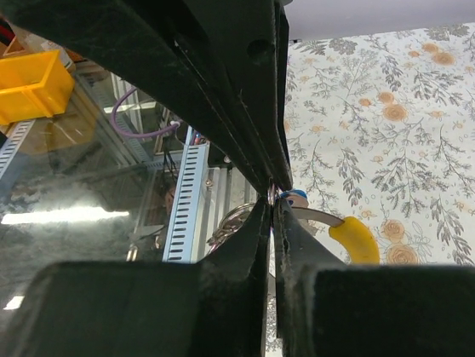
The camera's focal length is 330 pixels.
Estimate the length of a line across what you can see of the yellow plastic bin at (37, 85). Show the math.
True size ~ 13.3 cm
Opposite edges: (29, 55), (39, 117)
Size in the image = sqrt((39 - 29)**2 + (117 - 55)**2) = 63 px
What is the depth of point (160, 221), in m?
0.496
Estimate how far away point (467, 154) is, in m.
0.501
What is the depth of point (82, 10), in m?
0.067
